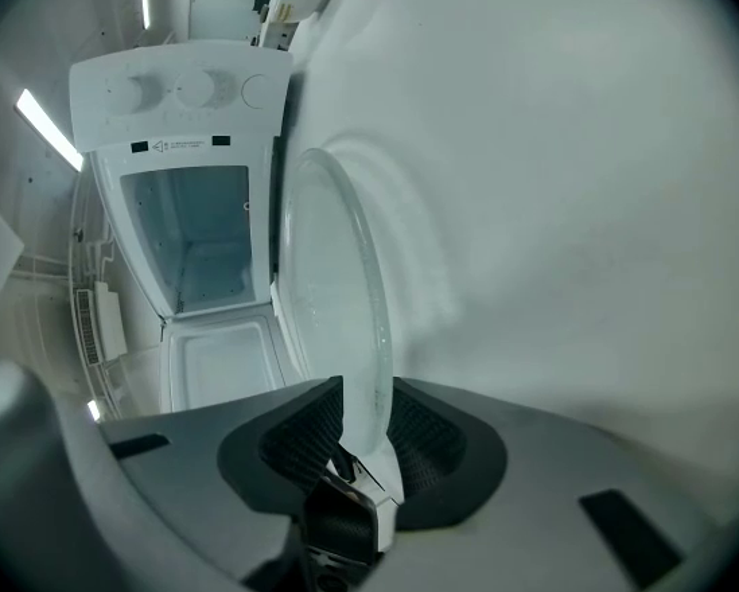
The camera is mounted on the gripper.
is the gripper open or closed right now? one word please closed
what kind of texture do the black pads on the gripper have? a fine bumpy grid
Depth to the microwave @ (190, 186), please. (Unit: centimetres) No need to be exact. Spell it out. thirty-four centimetres
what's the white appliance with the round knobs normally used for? heating up food
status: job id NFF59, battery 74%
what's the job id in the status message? the job id is NFF59.
